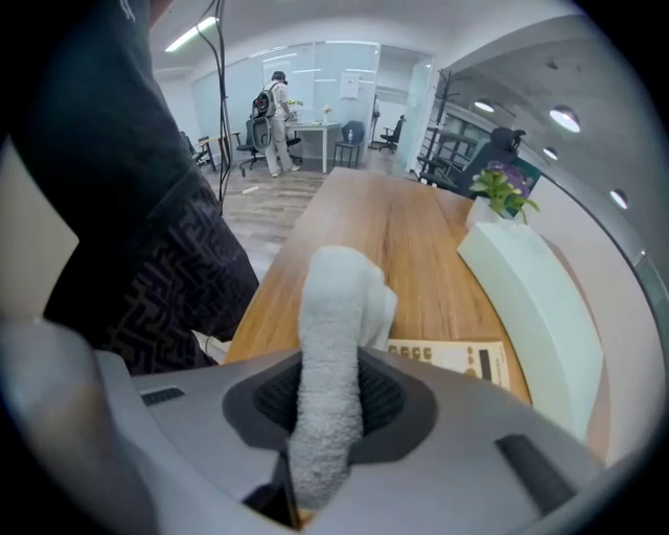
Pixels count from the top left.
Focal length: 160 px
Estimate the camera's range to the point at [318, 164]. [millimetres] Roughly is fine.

2412mm

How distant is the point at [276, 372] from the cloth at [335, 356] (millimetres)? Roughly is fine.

35mm

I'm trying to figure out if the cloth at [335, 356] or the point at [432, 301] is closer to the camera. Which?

the cloth at [335, 356]

